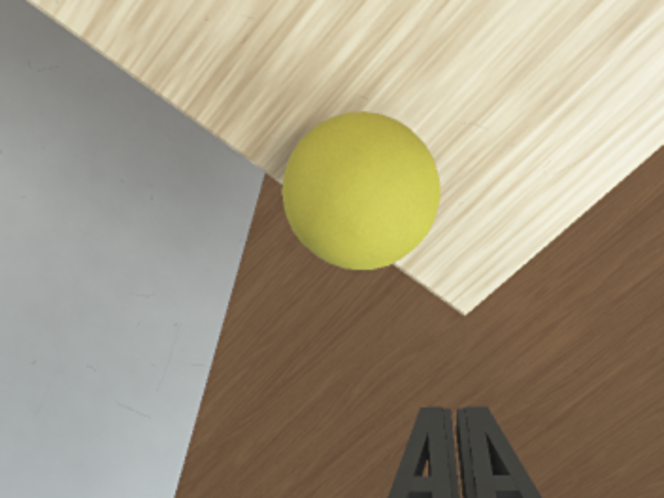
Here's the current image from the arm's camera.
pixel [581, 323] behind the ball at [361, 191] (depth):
116.1 cm
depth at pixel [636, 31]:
20.4 cm
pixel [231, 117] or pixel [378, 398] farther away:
pixel [378, 398]
